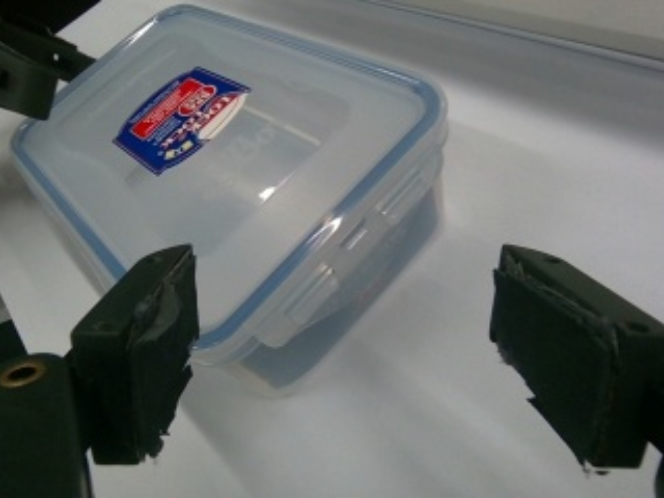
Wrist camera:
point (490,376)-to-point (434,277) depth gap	2.6 centimetres.
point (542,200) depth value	20.4 centimetres.
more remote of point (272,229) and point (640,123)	Point (640,123).
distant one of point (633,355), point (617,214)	Point (617,214).
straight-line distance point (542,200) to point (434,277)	5.9 centimetres.
